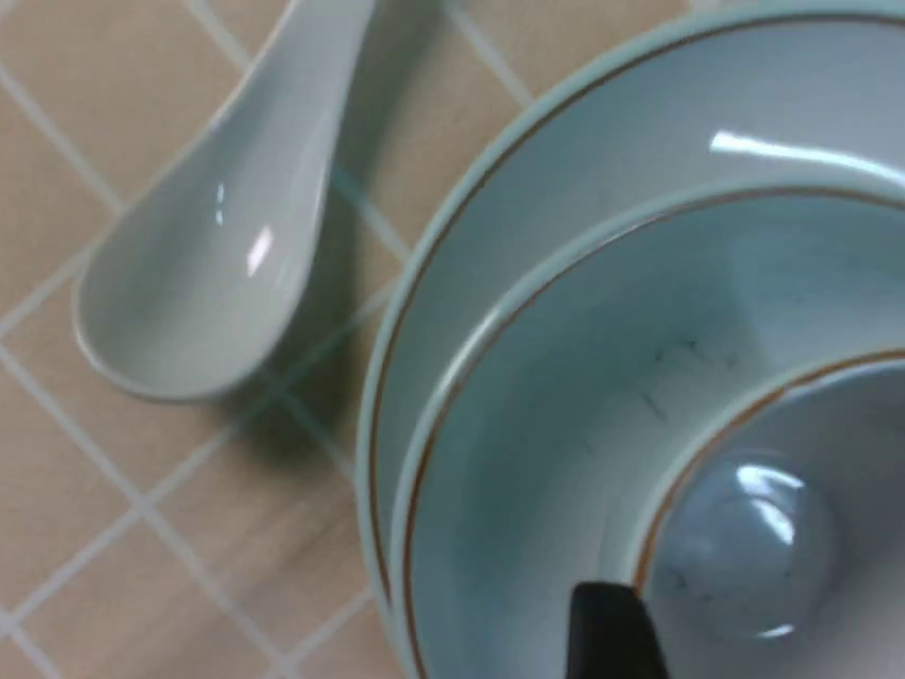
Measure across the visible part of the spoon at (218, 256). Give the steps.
Real size ≈ 7.3 cm
Opposite edges: (116, 386), (347, 93)
Apparent size = √((347 - 116)² + (386 - 93)²) = 373 px
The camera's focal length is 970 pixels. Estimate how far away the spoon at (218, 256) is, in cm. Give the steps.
Depth = focal length × real size / apparent size = 970 × 7.3 / 373 = 19.0 cm
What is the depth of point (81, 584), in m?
0.212
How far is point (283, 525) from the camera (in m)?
0.210
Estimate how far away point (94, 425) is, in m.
0.209
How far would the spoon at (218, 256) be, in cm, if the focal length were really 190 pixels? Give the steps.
Depth = focal length × real size / apparent size = 190 × 7.3 / 373 = 3.7 cm
